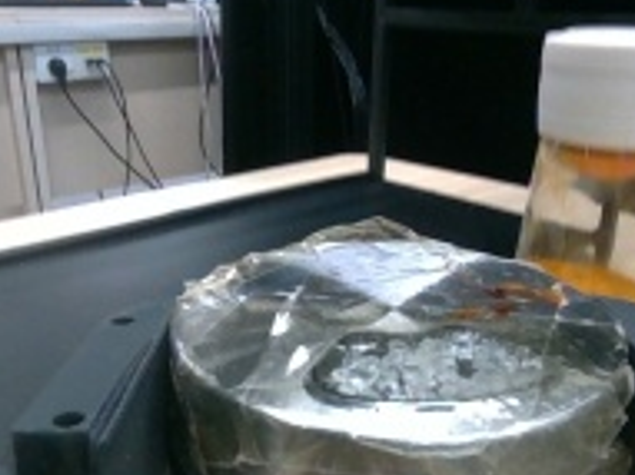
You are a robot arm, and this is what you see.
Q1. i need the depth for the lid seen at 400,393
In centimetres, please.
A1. around 7.4 centimetres

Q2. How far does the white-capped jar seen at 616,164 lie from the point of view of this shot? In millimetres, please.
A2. around 230 millimetres

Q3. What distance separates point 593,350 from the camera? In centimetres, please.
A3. around 8.5 centimetres

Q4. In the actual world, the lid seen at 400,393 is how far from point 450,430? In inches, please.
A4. around 0.3 inches

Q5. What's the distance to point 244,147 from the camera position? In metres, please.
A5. around 1.695 metres

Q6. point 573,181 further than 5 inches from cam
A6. yes

